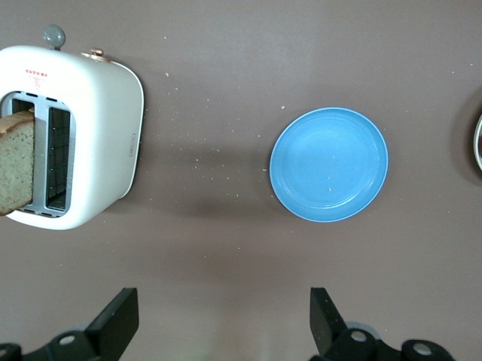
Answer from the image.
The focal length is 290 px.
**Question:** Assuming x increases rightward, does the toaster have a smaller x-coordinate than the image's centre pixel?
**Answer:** yes

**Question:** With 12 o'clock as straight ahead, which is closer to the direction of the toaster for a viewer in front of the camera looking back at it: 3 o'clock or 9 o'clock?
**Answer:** 3 o'clock

